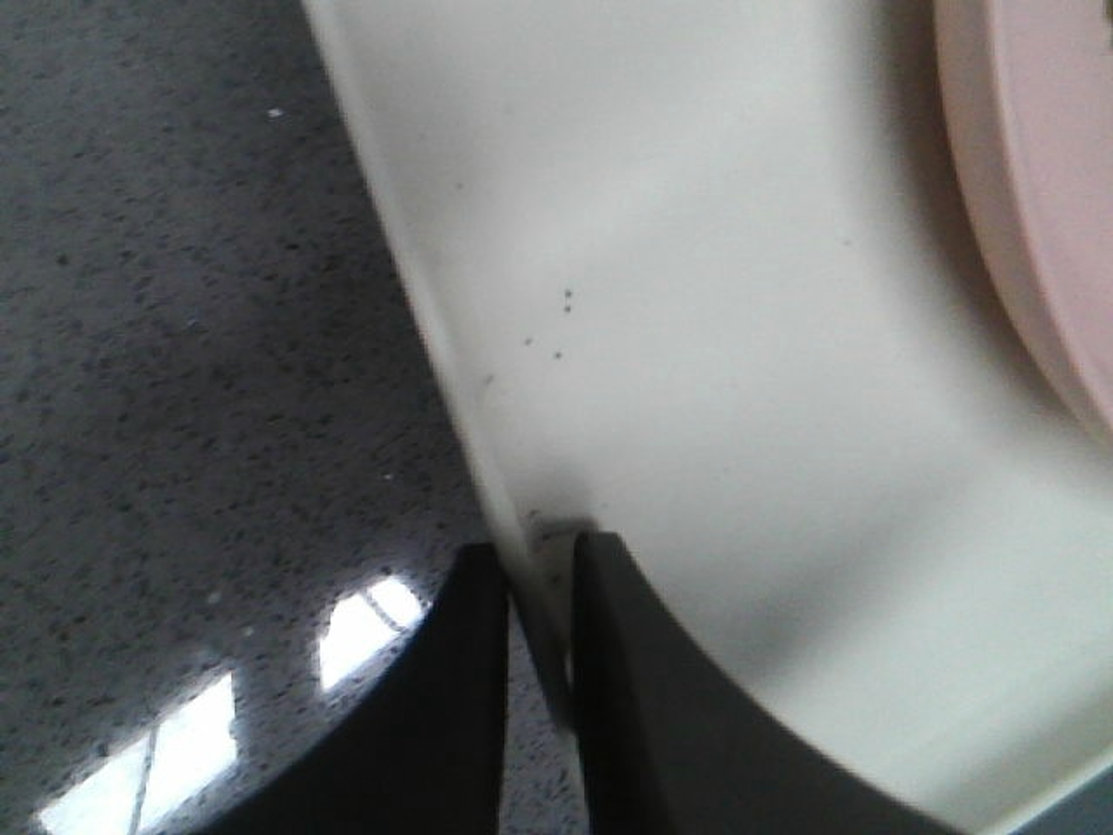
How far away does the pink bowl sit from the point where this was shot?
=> 13.5 centimeters
